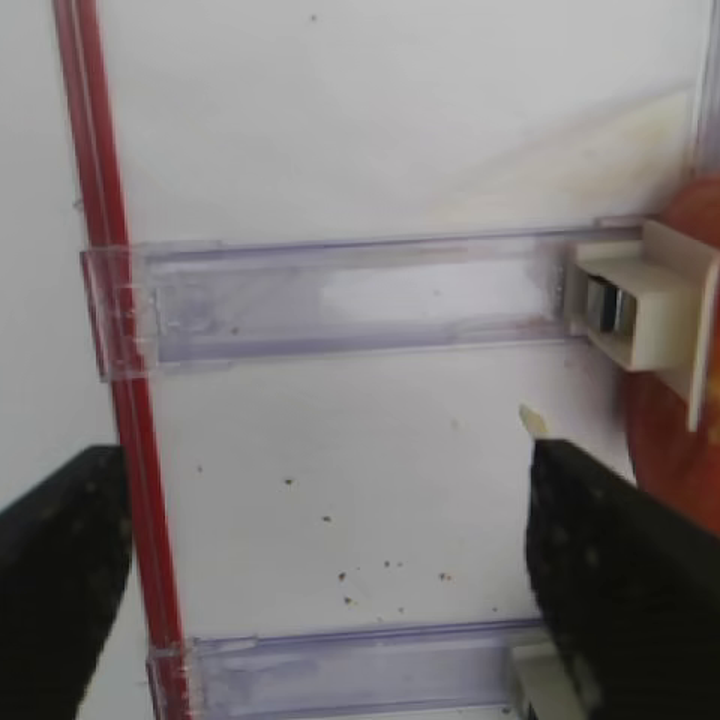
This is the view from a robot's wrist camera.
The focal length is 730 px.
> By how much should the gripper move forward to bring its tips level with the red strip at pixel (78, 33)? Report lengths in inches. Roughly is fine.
4 inches
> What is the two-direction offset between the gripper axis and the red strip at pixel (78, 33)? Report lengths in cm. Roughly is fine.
6 centimeters left / 7 centimeters up
